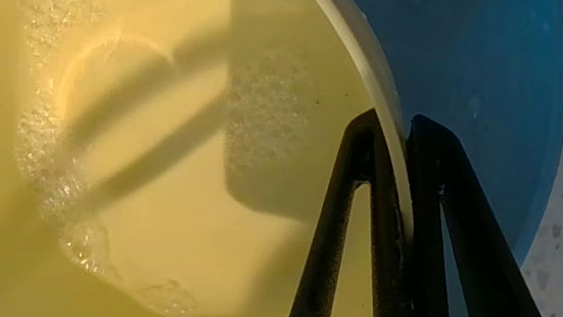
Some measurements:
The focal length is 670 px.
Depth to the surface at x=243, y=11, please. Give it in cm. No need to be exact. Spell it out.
Seventeen centimetres
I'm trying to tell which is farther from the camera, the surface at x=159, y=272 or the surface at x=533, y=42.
The surface at x=159, y=272
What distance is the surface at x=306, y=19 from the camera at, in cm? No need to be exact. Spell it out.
Sixteen centimetres
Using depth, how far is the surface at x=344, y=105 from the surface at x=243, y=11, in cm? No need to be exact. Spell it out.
Three centimetres
